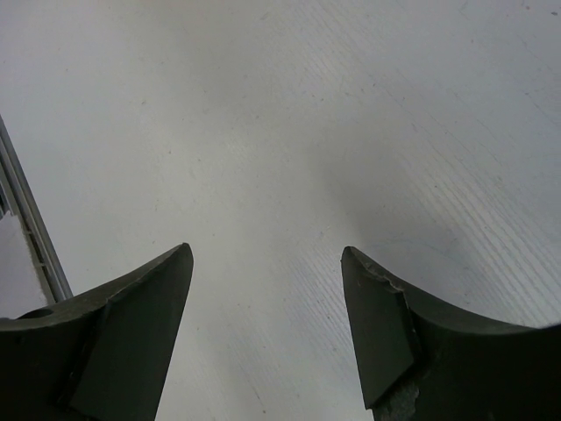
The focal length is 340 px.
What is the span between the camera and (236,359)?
11.59 inches

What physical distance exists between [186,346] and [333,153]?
0.219m

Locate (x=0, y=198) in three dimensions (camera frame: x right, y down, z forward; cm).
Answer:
(-38.4, -2.3, 46.4)

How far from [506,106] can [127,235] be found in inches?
13.65

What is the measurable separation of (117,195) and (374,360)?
0.340 metres

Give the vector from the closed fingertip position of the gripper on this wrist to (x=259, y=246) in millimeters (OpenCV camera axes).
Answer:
(-11, 10, 141)

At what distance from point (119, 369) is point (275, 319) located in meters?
0.205

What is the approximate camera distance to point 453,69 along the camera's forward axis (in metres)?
0.234

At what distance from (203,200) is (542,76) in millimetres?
267

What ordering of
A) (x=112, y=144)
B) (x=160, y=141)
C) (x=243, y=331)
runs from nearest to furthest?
(x=243, y=331) → (x=160, y=141) → (x=112, y=144)

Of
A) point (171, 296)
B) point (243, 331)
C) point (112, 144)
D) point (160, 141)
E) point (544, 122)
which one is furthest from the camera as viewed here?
point (112, 144)

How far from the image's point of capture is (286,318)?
27.7cm

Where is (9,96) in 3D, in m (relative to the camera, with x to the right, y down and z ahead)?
(-0.371, -0.162, 0.464)

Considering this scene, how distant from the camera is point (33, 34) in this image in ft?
1.464

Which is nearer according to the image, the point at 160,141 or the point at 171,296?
the point at 171,296

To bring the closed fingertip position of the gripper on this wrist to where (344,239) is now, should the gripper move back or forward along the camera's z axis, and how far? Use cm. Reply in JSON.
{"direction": "forward", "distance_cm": 11.1}

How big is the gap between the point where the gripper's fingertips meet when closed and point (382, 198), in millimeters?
132

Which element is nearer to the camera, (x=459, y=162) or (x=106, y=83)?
(x=459, y=162)

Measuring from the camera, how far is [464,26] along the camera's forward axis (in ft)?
0.763

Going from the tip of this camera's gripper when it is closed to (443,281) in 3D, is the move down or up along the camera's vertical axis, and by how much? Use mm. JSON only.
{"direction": "down", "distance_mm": 28}

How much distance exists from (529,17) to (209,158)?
25.6 centimetres

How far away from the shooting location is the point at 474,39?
230mm

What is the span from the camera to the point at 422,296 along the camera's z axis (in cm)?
9.1

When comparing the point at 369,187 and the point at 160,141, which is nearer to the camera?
the point at 369,187

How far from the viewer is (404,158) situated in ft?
0.804

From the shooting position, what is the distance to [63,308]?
8.0 centimetres

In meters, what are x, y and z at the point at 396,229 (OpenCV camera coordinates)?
(0.083, 0.010, 0.245)
